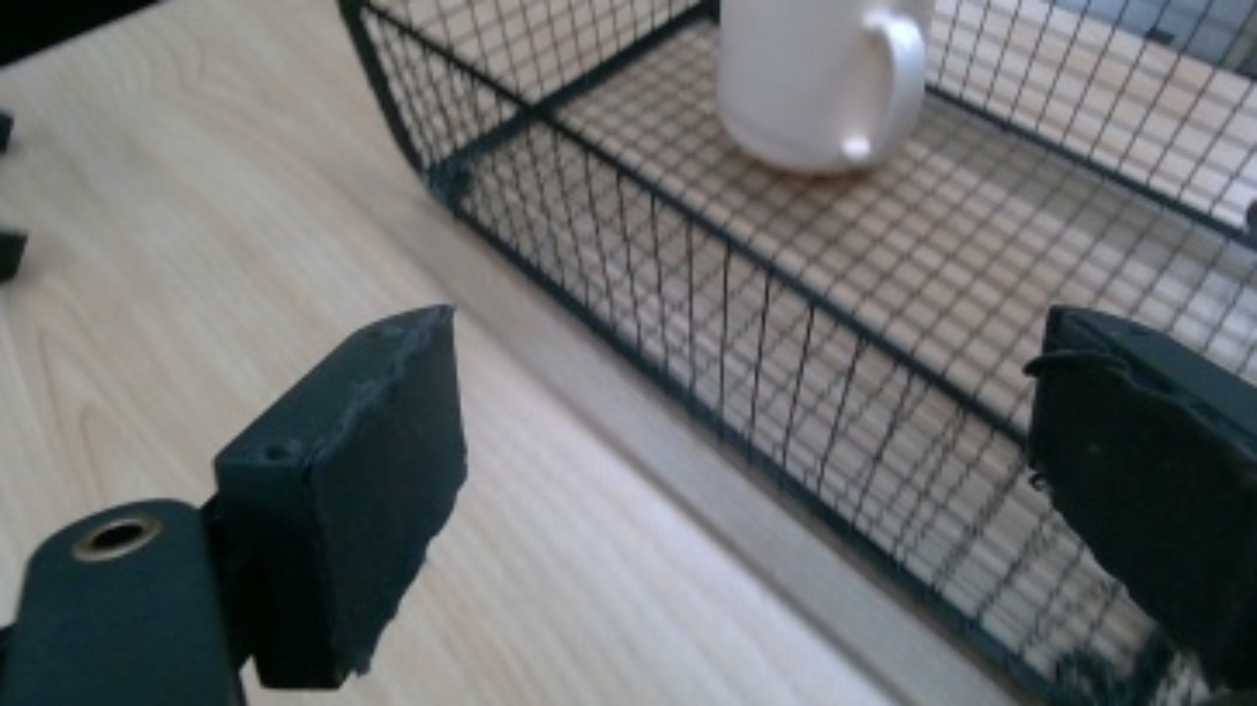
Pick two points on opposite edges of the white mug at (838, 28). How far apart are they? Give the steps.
True size ≈ 7.6 cm
Edge pixels: (723, 22), (927, 33)
Size in pixels = √((927 - 723)² + (33 - 22)²) = 204 px
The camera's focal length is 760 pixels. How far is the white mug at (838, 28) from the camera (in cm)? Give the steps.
Distance = focal length · true size / size in pixels = 760 · 7.6 / 204 = 28.3 cm
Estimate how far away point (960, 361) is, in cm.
27.0
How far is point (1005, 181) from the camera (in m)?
0.324
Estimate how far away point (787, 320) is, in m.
0.284
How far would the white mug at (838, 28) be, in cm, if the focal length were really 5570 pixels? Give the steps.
Distance = focal length · true size / size in pixels = 5570 · 7.6 / 204 = 207.5 cm
